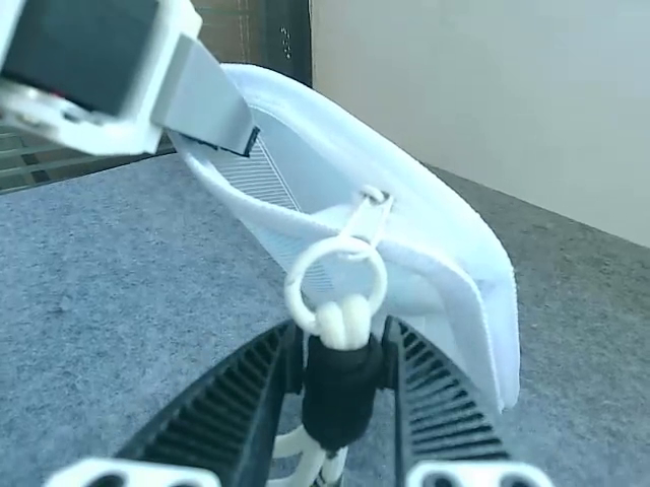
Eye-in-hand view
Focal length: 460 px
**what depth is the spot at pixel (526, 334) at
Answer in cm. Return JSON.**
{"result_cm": 31.4}

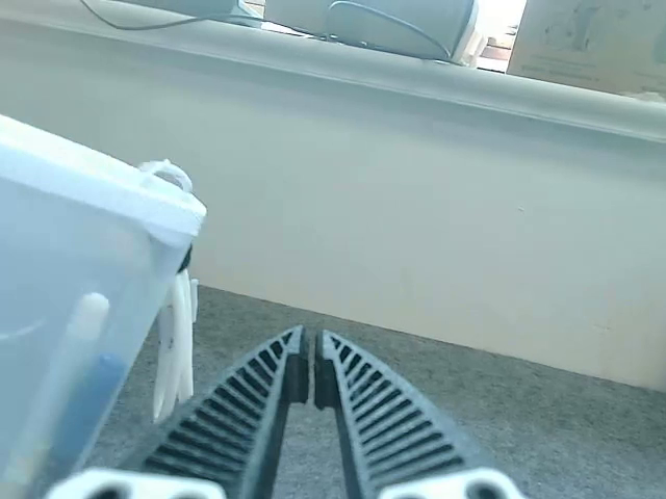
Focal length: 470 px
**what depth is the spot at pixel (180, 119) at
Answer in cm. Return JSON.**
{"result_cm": 47.1}

